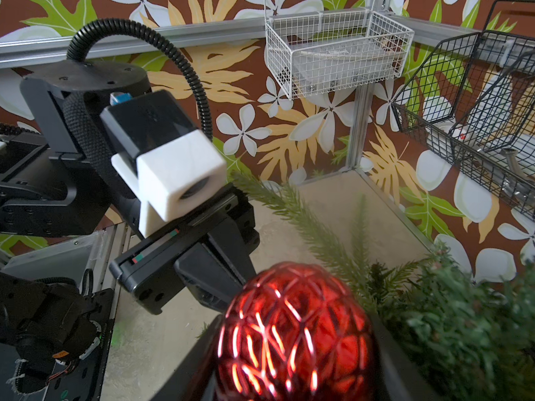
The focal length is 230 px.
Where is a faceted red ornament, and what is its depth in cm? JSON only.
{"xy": [294, 341], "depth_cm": 6.2}
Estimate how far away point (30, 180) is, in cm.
17.1
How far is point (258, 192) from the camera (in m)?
0.139
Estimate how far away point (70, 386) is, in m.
0.382
